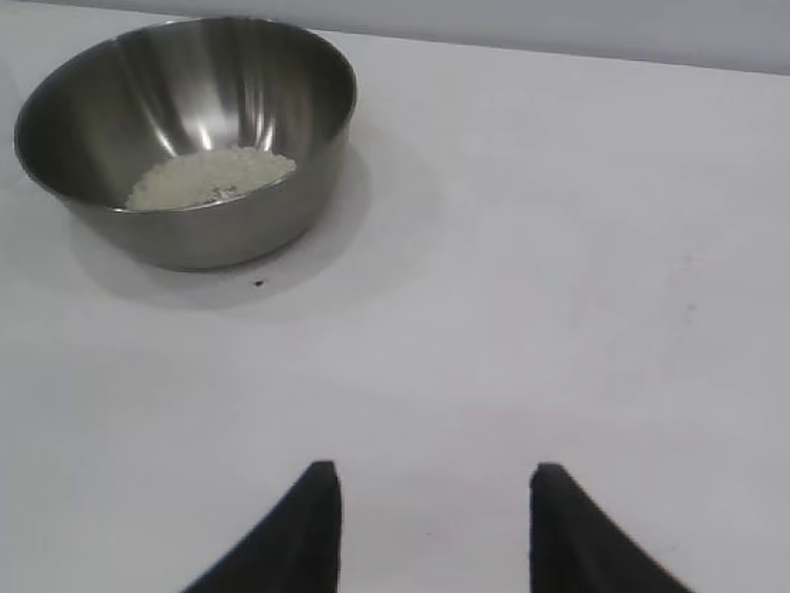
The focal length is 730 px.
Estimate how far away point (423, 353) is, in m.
0.403
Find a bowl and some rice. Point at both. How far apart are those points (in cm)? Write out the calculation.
Bowl: pixel (160, 92), depth ≈ 50.5 cm
Rice: pixel (199, 178), depth ≈ 50.1 cm
Gap across the image ≈ 6.5 cm
Depth gap = 50.5 - 50.1 = 0.4 cm
Distance = √(gap across the image² + depth gap²) = √(6.5² + 0.4²) = 6.5 cm
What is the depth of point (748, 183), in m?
0.501
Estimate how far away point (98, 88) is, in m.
0.478
